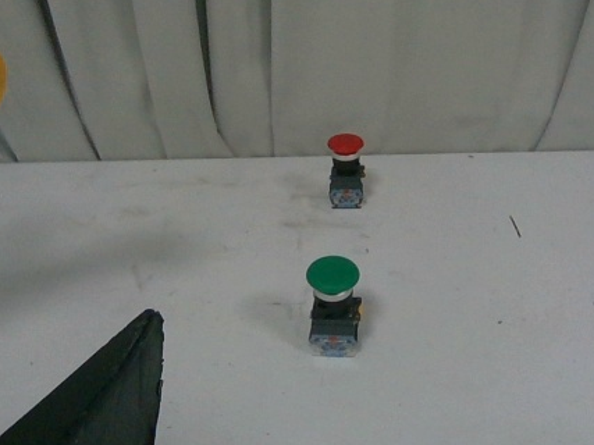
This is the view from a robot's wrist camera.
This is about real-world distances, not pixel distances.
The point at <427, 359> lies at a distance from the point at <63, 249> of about 37.7 cm.
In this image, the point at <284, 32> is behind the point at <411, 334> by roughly 13.7 cm.
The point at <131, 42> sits 61.4 cm from the camera.
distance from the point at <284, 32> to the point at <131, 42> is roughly 17.4 cm
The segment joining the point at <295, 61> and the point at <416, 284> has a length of 28.1 cm.
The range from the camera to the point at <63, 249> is 57.5 cm.
